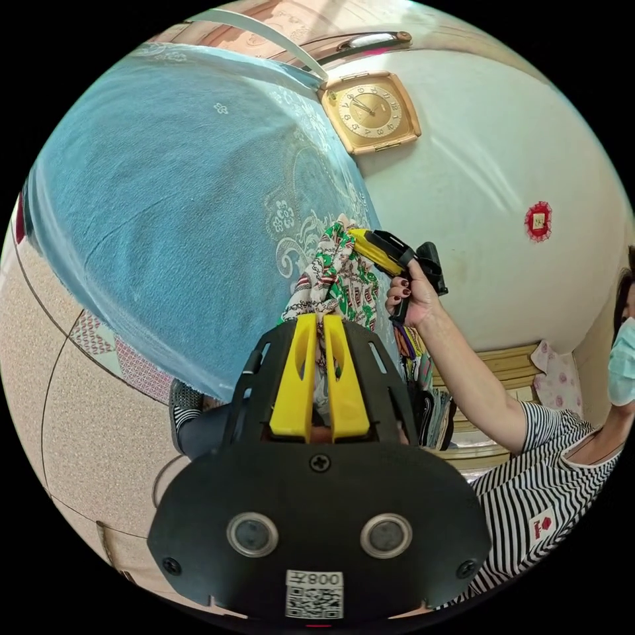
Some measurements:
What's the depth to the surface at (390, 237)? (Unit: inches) That's 10.6 in.
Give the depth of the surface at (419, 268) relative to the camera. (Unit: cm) Estimated at 26.9 cm.
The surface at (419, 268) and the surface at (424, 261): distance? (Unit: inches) It's about 0.8 in.
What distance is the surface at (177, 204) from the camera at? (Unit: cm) The depth is 9.7 cm.
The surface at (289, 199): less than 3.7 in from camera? No.
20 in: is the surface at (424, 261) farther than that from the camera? No.
